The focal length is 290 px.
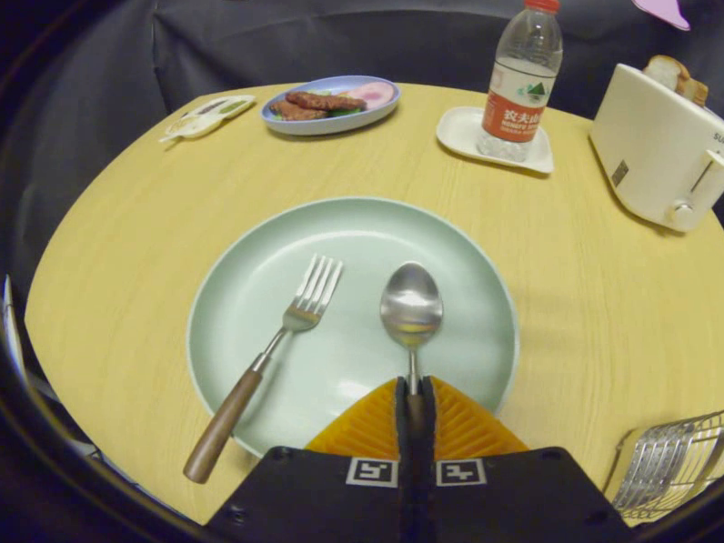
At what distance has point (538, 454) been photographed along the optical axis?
58mm

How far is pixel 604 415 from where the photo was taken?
0.123 m

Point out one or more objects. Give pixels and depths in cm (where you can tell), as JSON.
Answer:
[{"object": "small white tray", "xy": [463, 135], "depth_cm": 30.8}, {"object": "water bottle", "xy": [522, 81]}, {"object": "metal spoon", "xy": [411, 308], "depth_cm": 17.2}, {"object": "fork", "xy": [306, 311], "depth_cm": 19.1}, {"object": "wire cutlery holder", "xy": [681, 458]}, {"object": "white toaster", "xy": [663, 154]}]

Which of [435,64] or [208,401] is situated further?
[435,64]

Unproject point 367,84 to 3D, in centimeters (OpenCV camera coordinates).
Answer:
(-0.9, -34.3, 38.1)

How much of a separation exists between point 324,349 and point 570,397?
0.166m

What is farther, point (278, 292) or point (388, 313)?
point (278, 292)

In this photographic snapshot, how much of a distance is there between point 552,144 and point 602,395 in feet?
1.148

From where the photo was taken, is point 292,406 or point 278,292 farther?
point 278,292

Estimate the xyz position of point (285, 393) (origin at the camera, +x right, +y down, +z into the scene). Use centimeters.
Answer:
(-5.1, 8.6, 16.3)

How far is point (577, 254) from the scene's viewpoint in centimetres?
19.8

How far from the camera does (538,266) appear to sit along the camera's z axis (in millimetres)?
199

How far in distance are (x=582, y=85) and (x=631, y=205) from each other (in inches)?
16.99

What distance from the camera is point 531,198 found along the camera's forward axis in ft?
0.788

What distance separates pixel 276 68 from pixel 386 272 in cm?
69.5

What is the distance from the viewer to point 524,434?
0.132 metres

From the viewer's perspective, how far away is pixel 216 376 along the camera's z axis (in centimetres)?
16.6

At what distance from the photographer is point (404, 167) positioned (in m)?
0.280
